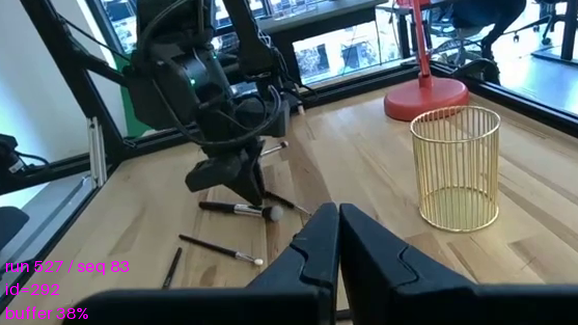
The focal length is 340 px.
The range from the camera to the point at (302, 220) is 40.8 centimeters.
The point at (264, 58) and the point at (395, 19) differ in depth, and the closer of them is the point at (264, 58).
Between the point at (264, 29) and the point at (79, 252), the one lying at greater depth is the point at (264, 29).
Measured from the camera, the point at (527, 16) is 336.7 centimeters away.
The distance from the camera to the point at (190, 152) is 70.8 centimeters.
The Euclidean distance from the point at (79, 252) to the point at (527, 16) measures 437.5 centimeters.
